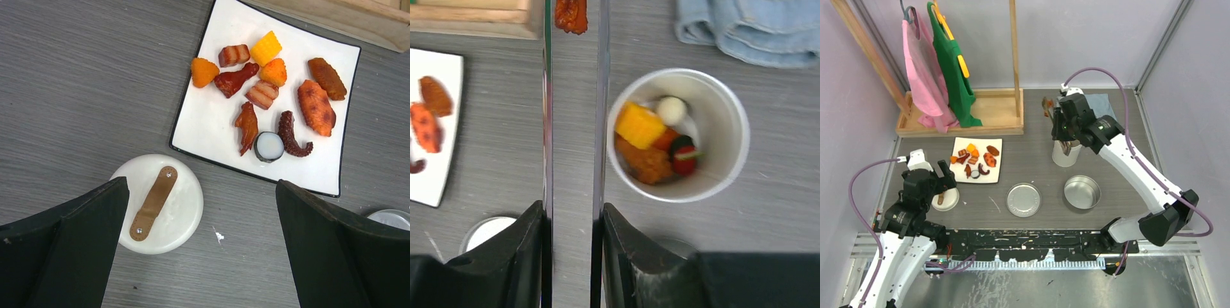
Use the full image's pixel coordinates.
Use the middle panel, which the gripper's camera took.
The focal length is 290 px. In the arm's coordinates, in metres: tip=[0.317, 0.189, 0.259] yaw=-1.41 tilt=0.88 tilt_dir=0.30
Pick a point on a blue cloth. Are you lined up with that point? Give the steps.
Blue cloth: at (753, 24)
Going straight down, the gripper lands at: (606, 184)
Error right in the picture ≈ 0.160 m
Error up in the picture ≈ 0.176 m
Picture right, in the arm's axes = (cos(yaw), sin(yaw)) = (cos(-1.41), sin(-1.41)) = (0.160, -0.987)
Picture up, in the arm's axes = (-sin(yaw), cos(yaw)) = (0.987, 0.160)
Move = error right × picture right + error up × picture up = 0.160 × (0.160, -0.987) + 0.176 × (0.987, 0.160) = (0.199, -0.130) m
Goal = tip + move = (0.317, 0.189) + (0.199, -0.130) = (0.516, 0.059) m
Length of the move = √(0.199² + (-0.130)²) = 0.238 m
Lined up (within 0.02 m)? 0.238 ≥ 0.02, so no
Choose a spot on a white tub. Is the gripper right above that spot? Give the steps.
White tub: at (739, 117)
Going straight down, the gripper lands at: (606, 184)
Error right in the picture ≈ 0.111 m
Error up in the picture ≈ 0.059 m
Picture right, in the arm's axes = (cos(yaw), sin(yaw)) = (cos(-1.41), sin(-1.41)) = (0.160, -0.987)
Picture up, in the arm's axes = (-sin(yaw), cos(yaw)) = (0.987, 0.160)
Move = error right × picture right + error up × picture up = 0.111 × (0.160, -0.987) + 0.059 × (0.987, 0.160) = (0.076, -0.100) m
Goal = tip + move = (0.317, 0.189) + (0.076, -0.100) = (0.393, 0.089) m
Length of the move = √(0.076² + (-0.100)²) = 0.126 m
Lined up (within 0.02 m)? 0.126 ≥ 0.02, so no
